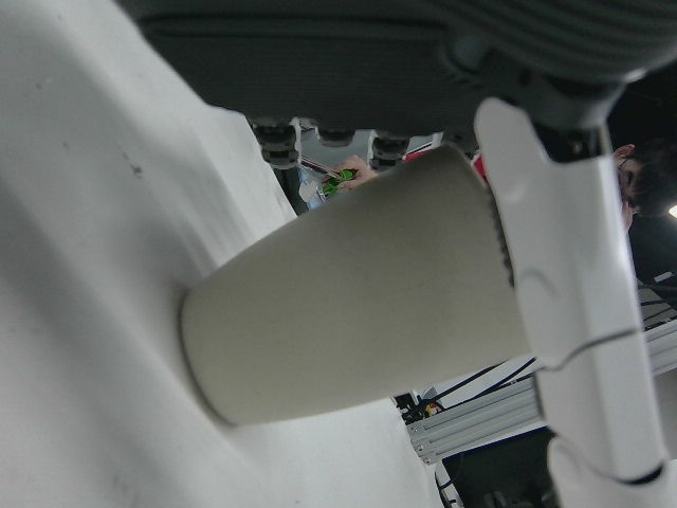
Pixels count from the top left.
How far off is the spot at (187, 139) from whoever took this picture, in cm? Somewhere near 26.3 cm.
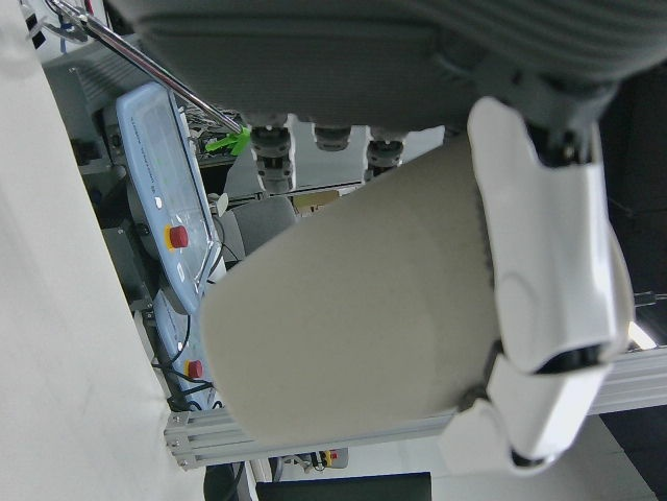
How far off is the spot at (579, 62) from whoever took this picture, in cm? Somewhere near 6.3 cm.
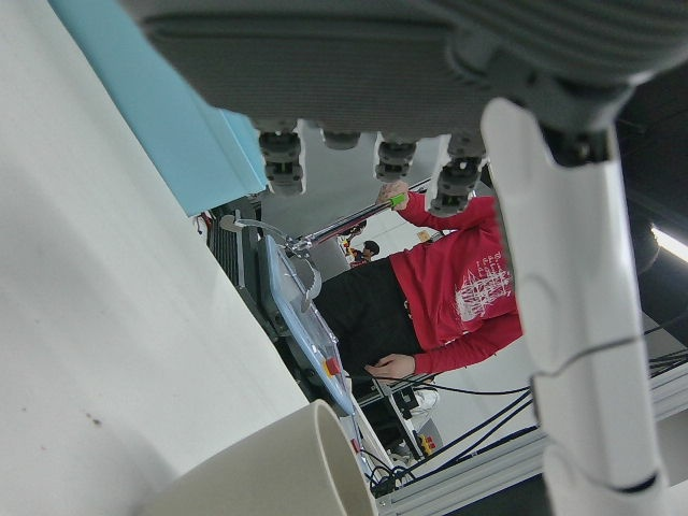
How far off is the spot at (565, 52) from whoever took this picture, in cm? Somewhere near 6.1 cm.
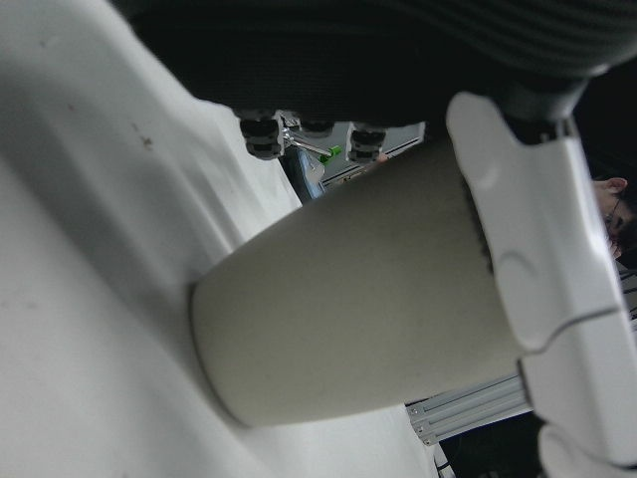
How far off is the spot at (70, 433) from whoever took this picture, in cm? Somewhere near 8.0 cm.
